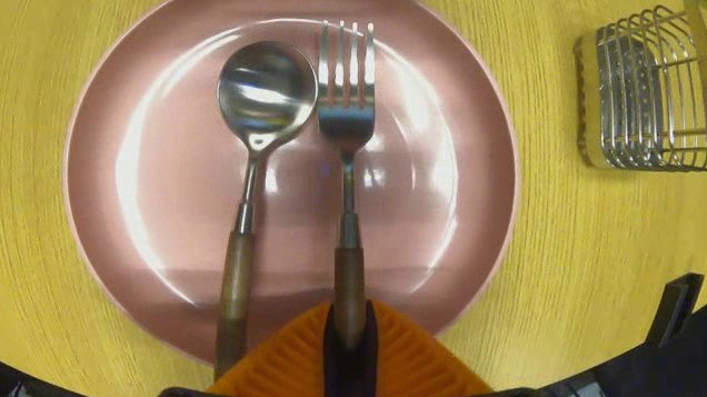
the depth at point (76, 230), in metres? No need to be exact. 0.12
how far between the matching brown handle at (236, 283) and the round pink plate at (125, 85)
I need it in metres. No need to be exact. 0.11
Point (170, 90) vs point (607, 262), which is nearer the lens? point (170, 90)
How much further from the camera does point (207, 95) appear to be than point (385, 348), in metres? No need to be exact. 0.04
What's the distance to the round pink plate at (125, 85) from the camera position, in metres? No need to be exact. 0.13
